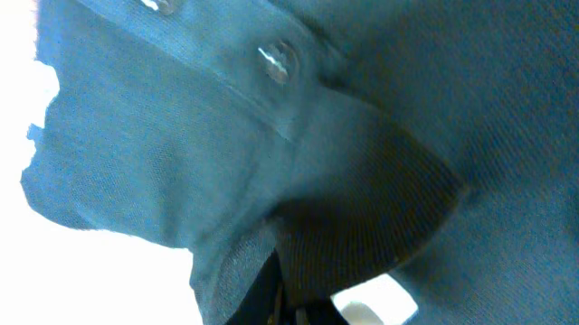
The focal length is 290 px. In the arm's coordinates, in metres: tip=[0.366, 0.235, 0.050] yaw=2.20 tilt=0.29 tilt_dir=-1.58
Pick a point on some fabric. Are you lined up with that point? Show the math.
Fabric: pixel (412, 139)
Going straight down, the gripper lands at: (301, 230)
Gap right in the image ≈ 0.036 m
Gap up in the image ≈ 0.042 m
Image right, in the arm's axes = (cos(yaw), sin(yaw)) = (cos(2.20), sin(2.20)) = (-0.589, 0.808)
Image up, in the arm's axes = (-sin(yaw), cos(yaw)) = (-0.808, -0.589)
Move = gap right · image right + gap up · image up = 0.036 · (-0.589, 0.808) + 0.042 · (-0.808, -0.589) = (-0.055, 0.004) m
Goal = tip + move = (0.366, 0.235) + (-0.055, 0.004) = (0.311, 0.239) m
Length of the move = √((-0.055)² + 0.004²) = 0.055 m
Lined up (within 0.02 m)? 0.055 ≥ 0.02, so no
